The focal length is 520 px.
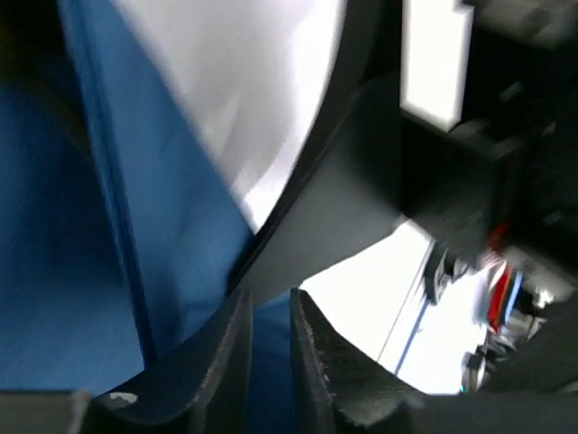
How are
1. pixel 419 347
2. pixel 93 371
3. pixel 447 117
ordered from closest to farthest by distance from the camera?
pixel 93 371
pixel 447 117
pixel 419 347

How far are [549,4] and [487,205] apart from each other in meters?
0.062

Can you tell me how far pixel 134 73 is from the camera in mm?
131

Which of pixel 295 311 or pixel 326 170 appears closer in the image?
pixel 295 311

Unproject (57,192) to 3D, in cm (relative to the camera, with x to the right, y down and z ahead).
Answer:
(-5.8, -0.6, 12.8)

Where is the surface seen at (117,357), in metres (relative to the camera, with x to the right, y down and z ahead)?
(-0.055, 0.045, 0.162)

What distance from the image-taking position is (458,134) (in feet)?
0.570

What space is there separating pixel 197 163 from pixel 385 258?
9.76 inches

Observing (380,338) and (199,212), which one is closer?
(199,212)

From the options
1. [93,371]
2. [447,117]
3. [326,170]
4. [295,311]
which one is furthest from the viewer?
[447,117]

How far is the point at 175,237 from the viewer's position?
0.156m

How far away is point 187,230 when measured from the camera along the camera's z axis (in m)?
0.160

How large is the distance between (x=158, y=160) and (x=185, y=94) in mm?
27

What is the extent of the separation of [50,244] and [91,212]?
1.4 cm

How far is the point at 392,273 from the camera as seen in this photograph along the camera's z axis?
40.4 cm

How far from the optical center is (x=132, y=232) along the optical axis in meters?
0.137

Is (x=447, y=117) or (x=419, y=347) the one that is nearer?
(x=447, y=117)

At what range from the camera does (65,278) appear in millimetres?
137

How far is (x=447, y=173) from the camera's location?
0.599 feet

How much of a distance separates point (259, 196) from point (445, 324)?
497 millimetres

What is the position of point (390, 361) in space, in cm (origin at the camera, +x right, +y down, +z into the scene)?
(9.2, 13.2, 46.8)

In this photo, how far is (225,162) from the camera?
0.185m
